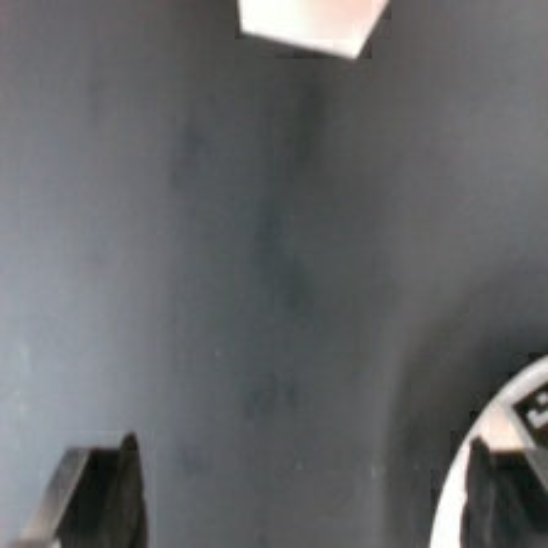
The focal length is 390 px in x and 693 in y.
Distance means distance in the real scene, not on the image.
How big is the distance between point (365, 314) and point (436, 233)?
0.028 meters

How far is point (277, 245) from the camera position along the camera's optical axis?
131mm

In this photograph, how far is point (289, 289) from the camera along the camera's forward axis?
0.440 feet

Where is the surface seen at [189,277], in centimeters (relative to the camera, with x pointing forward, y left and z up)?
(13.4, 3.1, -0.2)

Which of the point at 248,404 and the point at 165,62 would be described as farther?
the point at 248,404

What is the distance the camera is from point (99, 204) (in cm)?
13.0

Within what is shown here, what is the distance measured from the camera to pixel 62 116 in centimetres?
12.5

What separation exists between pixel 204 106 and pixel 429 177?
0.074m

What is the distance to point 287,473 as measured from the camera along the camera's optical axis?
0.147m

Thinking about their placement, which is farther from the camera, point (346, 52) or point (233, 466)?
point (233, 466)

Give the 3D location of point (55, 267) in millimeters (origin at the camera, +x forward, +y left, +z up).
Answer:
(134, 77, 0)

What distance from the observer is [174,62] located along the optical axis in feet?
0.397

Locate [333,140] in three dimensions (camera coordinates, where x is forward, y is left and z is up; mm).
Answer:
(125, -18, 23)

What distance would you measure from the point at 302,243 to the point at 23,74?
0.094m

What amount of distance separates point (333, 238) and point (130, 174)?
6.9 centimetres

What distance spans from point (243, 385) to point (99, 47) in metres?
0.079

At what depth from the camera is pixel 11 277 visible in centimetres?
13.5

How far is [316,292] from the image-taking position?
134mm

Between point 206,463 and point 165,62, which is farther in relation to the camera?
point 206,463

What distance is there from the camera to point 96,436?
0.145 metres
